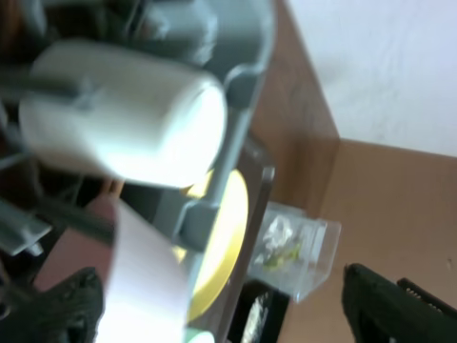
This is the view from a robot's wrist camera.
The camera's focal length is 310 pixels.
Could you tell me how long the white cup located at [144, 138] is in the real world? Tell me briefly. Around 0.092 meters long.
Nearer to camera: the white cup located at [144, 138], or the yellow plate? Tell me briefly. Closer: the white cup
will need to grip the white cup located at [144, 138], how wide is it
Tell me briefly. Roughly 0.063 meters.
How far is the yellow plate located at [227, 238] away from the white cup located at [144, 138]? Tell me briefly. Approximately 0.311 meters.
